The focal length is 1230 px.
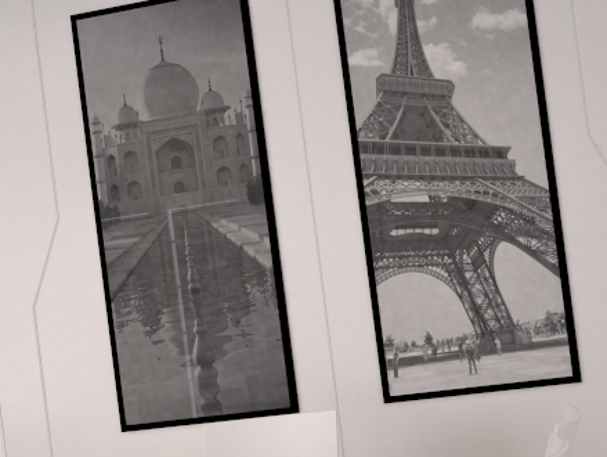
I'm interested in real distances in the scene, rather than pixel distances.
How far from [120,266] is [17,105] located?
0.85 m

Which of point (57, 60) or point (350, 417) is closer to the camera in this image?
point (350, 417)

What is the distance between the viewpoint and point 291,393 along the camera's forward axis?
16.3ft

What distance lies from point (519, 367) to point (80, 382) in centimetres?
186

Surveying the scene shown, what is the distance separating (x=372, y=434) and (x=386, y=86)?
139 cm

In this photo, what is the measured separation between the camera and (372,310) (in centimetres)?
491

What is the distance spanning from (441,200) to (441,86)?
0.45 meters

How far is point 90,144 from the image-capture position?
207 inches

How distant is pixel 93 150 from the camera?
5.25 metres

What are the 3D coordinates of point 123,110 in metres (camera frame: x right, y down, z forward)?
(-0.75, -0.49, 5.22)

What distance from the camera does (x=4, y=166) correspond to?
537 centimetres

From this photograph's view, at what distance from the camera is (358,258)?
4.94m

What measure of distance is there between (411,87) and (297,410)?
1375 mm

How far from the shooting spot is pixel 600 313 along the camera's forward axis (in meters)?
4.68

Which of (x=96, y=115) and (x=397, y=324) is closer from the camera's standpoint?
(x=397, y=324)

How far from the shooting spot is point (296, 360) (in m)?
4.99

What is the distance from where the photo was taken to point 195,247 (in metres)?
5.11

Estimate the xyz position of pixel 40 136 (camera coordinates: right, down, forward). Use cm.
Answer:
(-112, -39, 533)

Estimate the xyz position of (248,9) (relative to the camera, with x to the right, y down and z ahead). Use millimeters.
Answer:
(-225, -895, 5101)

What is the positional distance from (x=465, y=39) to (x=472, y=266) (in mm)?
890
